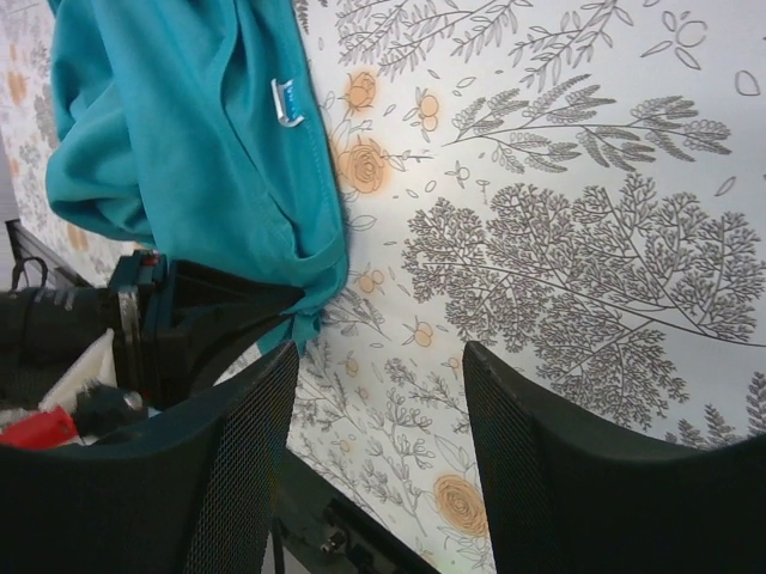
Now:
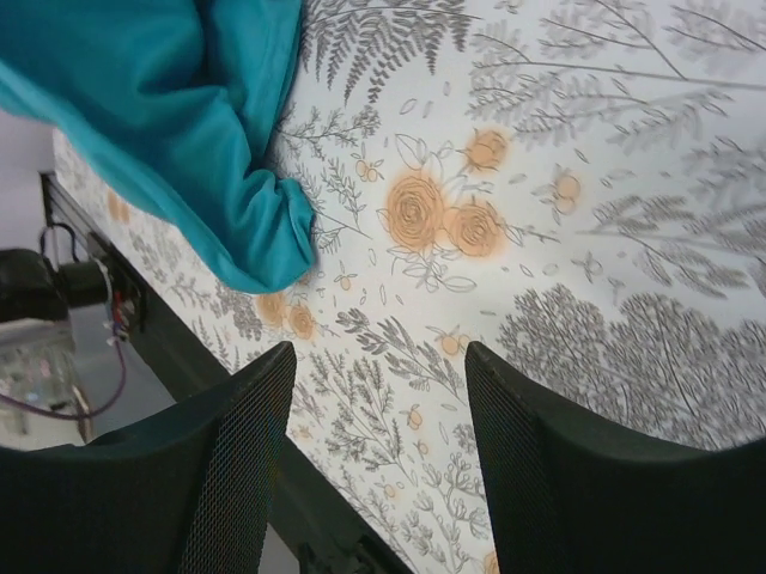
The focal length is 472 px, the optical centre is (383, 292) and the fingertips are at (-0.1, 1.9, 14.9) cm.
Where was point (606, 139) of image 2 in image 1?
[449, 53]
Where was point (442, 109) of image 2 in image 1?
[320, 63]
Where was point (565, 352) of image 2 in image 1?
[457, 261]
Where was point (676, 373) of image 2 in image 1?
[546, 253]
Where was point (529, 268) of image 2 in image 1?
[414, 190]
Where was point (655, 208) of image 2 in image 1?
[498, 105]
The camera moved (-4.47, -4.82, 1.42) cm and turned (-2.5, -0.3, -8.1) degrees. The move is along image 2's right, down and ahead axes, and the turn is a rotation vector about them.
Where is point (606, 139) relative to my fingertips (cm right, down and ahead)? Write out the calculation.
Match in image 1: (449, 53)
Lens distortion: small
Corrected for the turn = (449, 53) rotated by (2.5, 0.3, 8.1) degrees = (488, 39)
Parallax in x = 488 − 606 = -118 px
Pixels from centre = 488 − 383 = 105 px
Depth = (focal length × move right − pixels from centre × move ahead) ÷ parallax = (472 × (-4.47) − 105 × 1.42) ÷ (-118) = (-2109.84 − 149.1) ÷ (-118) = -2258.94 ÷ (-118) = 19.1 cm
Right of the camera = (x − centre x) × depth ÷ focal length = (606 − 383) × 19.1 ÷ 472 = 9.0 cm
Down from the camera = (y − centre y) × depth ÷ focal length = (139 − 292) × 19.1 ÷ 472 = -6.2 cm
Offset = (right, down, depth) − fingertips = (9.0, -6.2, 19.1) − (-0.1, 1.9, 14.9) = (9.1, -8.1, 4.2) cm
Between the fingers? no
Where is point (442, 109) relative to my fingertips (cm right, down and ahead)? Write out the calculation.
Match in image 1: (320, 63)
Lens distortion: small
Corrected for the turn = (320, 63) rotated by (2.5, 0.3, 8.1) degrees = (356, 31)
Parallax in x = 356 − 442 = -86 px
Pixels from centre = 356 − 383 = -27 px
Depth = (focal length × move right − pixels from centre × move ahead) ÷ parallax = (472 × (-4.47) − (-27) × 1.42) ÷ (-86) = (-2109.84 − (-38.34)) ÷ (-86) = -2071.5 ÷ (-86) = 24.1 cm
Right of the camera = (x − centre x) × depth ÷ focal length = (442 − 383) × 24.1 ÷ 472 = 3.0 cm
Down from the camera = (y − centre y) × depth ÷ focal length = (109 − 292) × 24.1 ÷ 472 = -9.3 cm
Offset = (right, down, depth) − fingertips = (3.0, -9.3, 24.1) − (-0.1, 1.9, 14.9) = (3.1, -11.2, 9.2) cm
Between the fingers? no
